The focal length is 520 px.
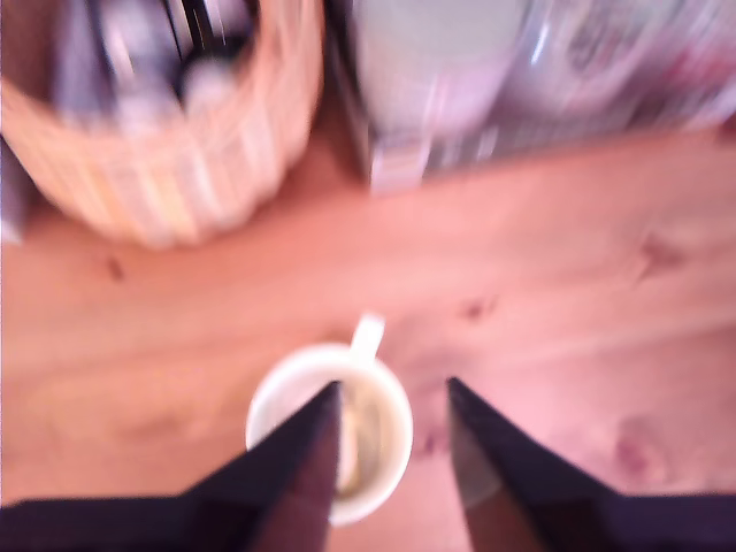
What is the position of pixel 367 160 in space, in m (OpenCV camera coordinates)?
(0.001, -0.080, 0.360)

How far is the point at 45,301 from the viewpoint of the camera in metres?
0.353

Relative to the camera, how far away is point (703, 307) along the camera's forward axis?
0.375 meters

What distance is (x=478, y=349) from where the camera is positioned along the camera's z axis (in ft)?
1.173

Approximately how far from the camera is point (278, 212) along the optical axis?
381 millimetres

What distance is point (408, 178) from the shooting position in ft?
1.262

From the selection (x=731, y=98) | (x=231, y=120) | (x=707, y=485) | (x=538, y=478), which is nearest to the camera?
(x=538, y=478)

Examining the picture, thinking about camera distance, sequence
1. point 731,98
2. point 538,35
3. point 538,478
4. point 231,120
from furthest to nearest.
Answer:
1. point 731,98
2. point 538,35
3. point 231,120
4. point 538,478

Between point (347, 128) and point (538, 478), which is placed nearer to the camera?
point (538, 478)

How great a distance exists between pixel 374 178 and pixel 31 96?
20.8 centimetres

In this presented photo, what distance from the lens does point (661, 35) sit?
1.031ft

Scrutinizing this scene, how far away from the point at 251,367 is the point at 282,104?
168mm

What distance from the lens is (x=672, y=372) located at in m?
0.360

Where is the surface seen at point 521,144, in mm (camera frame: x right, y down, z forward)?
(112, -96, 381)

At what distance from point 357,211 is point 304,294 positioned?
0.074 meters

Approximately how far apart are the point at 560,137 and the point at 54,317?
1.230 feet

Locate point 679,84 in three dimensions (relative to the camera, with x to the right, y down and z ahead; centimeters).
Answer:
(21.4, -13.2, 35.9)

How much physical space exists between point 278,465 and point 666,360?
35.1cm

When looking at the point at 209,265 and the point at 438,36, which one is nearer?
the point at 438,36

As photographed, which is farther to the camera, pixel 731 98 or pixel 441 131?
pixel 731 98

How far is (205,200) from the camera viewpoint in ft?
1.046

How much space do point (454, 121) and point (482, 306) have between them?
0.417ft

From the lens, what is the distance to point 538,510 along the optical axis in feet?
0.241
